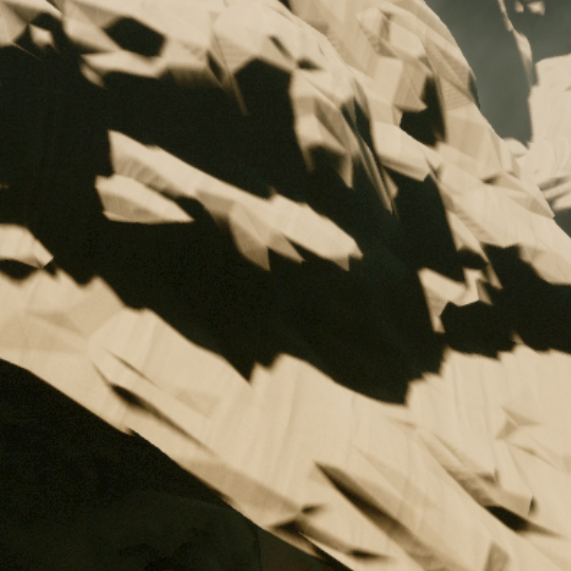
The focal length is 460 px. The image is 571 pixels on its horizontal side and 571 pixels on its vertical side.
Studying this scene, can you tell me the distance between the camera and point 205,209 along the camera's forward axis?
30.9 ft

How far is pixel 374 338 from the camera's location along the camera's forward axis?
11.2 m

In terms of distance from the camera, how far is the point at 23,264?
9.29 meters

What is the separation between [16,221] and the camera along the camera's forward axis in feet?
31.6

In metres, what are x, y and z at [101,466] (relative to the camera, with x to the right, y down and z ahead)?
(-4.52, 4.45, 10.42)

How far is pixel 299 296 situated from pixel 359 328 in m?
1.66

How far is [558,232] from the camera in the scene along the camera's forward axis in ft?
48.9

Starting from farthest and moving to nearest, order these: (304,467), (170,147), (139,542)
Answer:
(139,542)
(170,147)
(304,467)

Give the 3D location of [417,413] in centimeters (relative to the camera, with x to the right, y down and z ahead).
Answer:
(292, 291, 1037)

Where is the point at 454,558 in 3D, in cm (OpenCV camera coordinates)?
(327, 531, 863)

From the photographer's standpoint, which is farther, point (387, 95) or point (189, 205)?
point (387, 95)

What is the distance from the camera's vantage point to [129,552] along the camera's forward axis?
432 inches

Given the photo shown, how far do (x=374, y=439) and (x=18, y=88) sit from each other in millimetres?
10128

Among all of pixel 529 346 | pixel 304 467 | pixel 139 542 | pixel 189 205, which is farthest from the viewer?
pixel 529 346

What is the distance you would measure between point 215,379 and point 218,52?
6.74 meters

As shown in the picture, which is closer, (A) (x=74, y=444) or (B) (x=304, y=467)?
(B) (x=304, y=467)

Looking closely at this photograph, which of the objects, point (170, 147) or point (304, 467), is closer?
point (304, 467)

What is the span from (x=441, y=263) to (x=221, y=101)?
701 cm

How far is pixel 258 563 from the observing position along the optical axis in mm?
13128

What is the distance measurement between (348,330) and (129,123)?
21.8ft

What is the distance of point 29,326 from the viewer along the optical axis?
8.86 m

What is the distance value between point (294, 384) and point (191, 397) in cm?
221

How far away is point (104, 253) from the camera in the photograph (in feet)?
32.2
